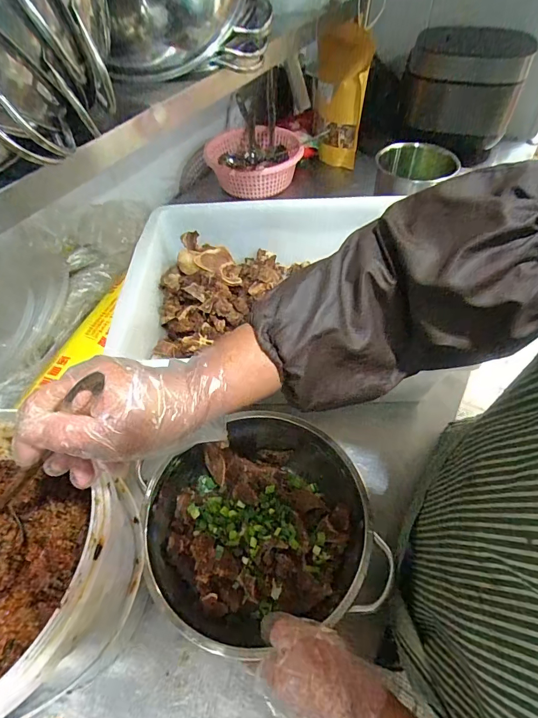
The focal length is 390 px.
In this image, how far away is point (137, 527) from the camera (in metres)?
0.432

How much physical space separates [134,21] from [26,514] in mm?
657

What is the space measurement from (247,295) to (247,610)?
1.545ft

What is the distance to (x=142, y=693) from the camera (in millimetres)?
417

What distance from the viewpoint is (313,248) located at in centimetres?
83.2

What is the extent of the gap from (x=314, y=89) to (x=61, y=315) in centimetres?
137.5

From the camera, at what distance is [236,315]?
67.7 centimetres

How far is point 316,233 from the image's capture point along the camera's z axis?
80.0 centimetres

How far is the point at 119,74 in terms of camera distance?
0.605 meters

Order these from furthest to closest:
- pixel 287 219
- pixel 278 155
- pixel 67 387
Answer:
pixel 278 155, pixel 287 219, pixel 67 387

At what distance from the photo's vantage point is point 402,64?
1.198m

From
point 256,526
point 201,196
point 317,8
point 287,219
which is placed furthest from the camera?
point 201,196

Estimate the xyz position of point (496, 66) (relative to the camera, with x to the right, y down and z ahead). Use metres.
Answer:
(0.545, -0.700, 0.930)

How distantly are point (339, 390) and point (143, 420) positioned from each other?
15.7 cm

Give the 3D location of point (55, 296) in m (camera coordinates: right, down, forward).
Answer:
(-0.363, -0.107, 0.661)

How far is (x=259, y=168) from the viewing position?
943 mm

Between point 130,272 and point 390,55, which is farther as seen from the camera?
point 390,55

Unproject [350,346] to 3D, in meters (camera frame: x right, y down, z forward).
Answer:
(0.063, -0.009, 0.299)

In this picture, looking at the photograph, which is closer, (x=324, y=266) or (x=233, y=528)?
(x=324, y=266)

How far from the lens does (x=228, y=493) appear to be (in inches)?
19.99

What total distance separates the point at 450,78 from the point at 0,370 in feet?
4.064

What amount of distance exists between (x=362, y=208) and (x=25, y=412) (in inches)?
26.65

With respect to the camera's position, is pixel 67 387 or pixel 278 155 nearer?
pixel 67 387
